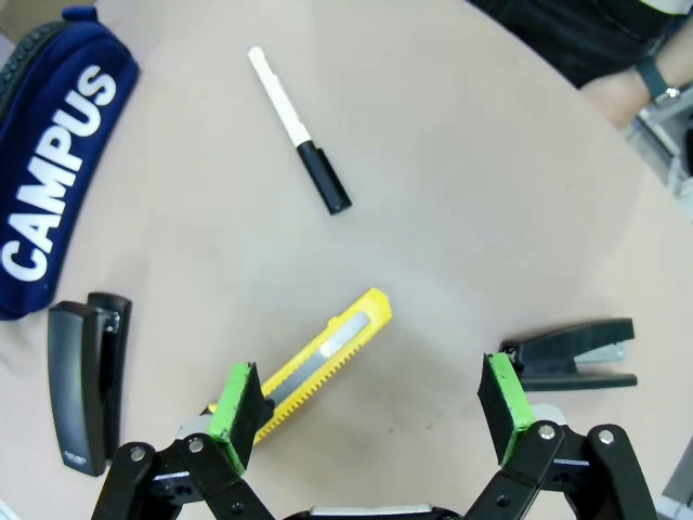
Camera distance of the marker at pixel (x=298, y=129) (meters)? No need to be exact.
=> Approx. 0.25 m.
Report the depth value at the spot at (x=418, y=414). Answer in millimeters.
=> Approx. 246 mm.
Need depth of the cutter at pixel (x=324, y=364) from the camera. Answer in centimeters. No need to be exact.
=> Approx. 24 cm.
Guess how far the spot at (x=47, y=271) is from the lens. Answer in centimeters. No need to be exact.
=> Approx. 21 cm.
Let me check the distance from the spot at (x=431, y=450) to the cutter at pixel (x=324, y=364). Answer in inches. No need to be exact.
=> Approx. 4 in.
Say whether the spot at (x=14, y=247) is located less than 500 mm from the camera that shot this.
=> Yes.
